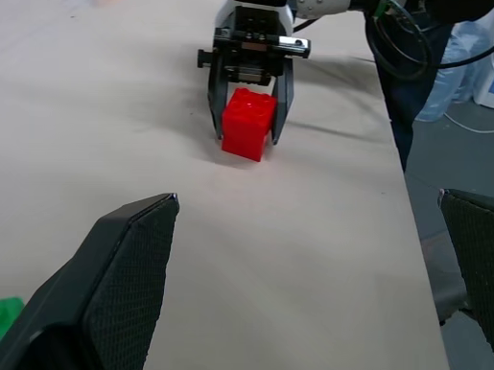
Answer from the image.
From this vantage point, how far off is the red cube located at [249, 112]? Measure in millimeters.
I'd say 267 millimeters.
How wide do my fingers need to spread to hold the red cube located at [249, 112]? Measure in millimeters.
33 millimeters, roughly.
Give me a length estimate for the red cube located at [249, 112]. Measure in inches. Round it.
Probably 2 inches.
